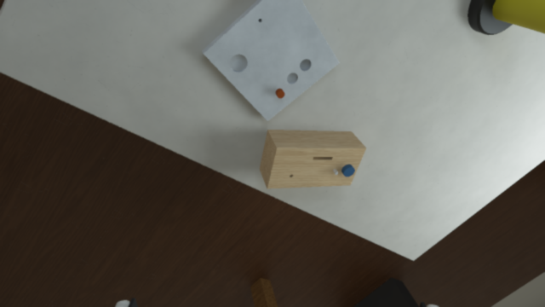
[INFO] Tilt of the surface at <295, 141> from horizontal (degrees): 90 deg
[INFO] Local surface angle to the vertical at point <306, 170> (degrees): 90 deg
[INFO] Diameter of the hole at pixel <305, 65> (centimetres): 1.7cm
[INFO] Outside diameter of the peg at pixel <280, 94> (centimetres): 1.1cm
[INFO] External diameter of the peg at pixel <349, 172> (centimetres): 2.0cm
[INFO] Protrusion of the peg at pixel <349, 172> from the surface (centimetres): 0.8cm
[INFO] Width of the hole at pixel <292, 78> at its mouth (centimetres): 1.6cm
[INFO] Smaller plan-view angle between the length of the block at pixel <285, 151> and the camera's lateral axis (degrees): 11 deg
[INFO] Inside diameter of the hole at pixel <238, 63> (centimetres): 2.3cm
